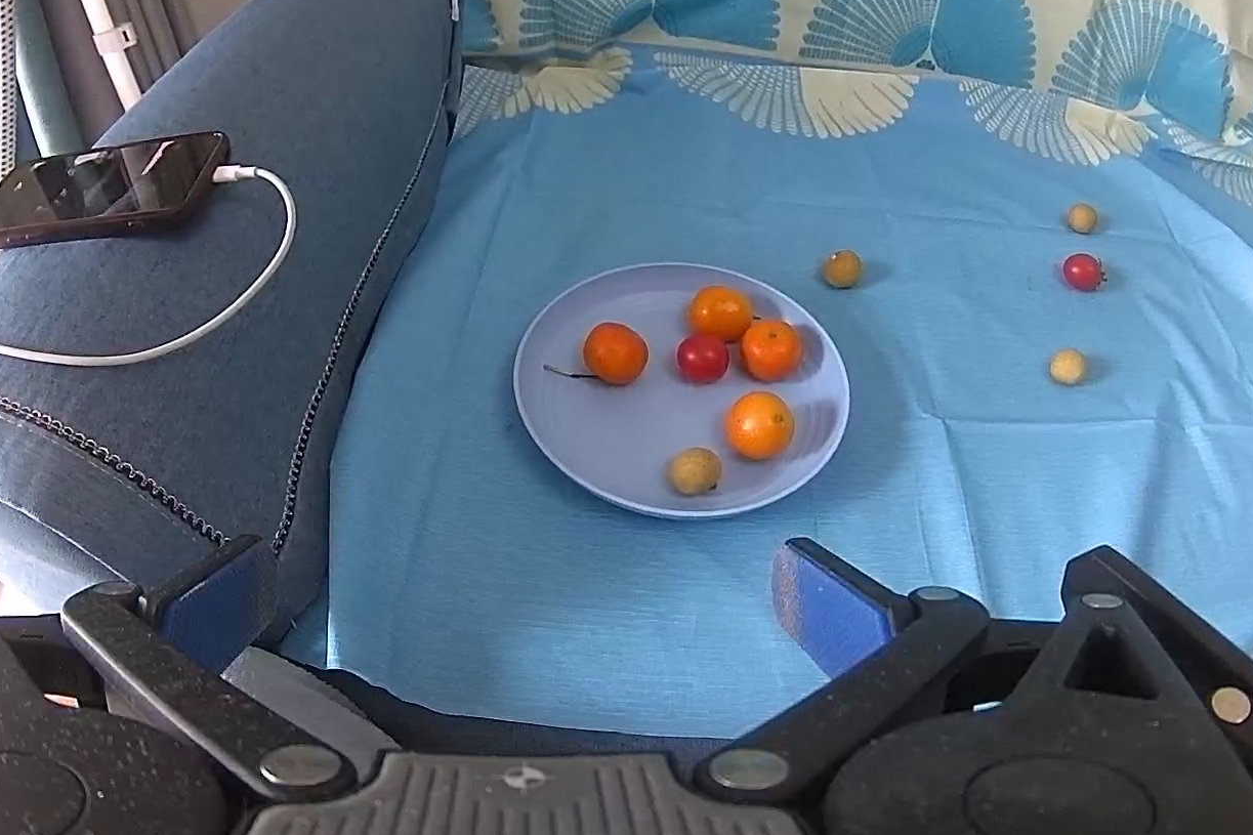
If one were laid flat on top of the other, which could completely hide the other from above, the pale blue plate at (616, 441) or the orange fruit at (758, 421)? -> The pale blue plate.
Which of the pale blue plate at (616, 441) or the orange fruit at (758, 421) would need the larger backdrop to be photographed in full? -> The pale blue plate.
